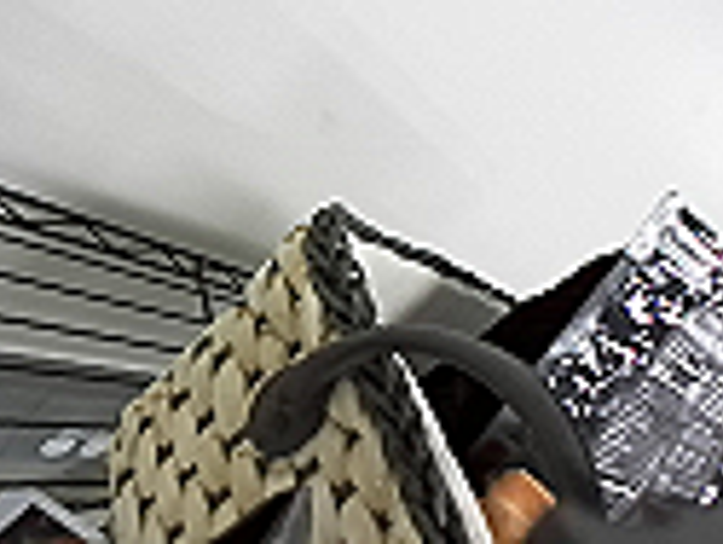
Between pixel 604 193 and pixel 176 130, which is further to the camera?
pixel 604 193

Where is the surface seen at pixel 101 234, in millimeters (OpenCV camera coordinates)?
(-217, -31, 439)

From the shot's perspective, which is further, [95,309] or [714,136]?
[714,136]

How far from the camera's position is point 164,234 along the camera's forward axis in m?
0.47

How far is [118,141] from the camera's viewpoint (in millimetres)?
398

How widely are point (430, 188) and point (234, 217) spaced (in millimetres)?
213

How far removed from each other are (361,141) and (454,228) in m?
0.20

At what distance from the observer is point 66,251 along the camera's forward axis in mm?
433

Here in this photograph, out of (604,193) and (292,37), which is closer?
(292,37)

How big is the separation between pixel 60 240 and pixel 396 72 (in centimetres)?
30.8

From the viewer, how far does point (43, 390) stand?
500 millimetres

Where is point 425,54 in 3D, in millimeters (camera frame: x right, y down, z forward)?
(54, -184, 443)

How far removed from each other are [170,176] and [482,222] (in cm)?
37.2

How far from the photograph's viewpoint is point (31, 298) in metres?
0.45

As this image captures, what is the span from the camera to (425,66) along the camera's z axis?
1.479 ft

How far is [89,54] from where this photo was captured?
34.6cm

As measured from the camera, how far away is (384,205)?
1.838 feet

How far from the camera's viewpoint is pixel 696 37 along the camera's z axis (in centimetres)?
54.7

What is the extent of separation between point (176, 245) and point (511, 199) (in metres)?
0.39

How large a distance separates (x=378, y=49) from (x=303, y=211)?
0.17 meters

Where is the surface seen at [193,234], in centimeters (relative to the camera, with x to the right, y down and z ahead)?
(-15.5, -3.5, 48.4)
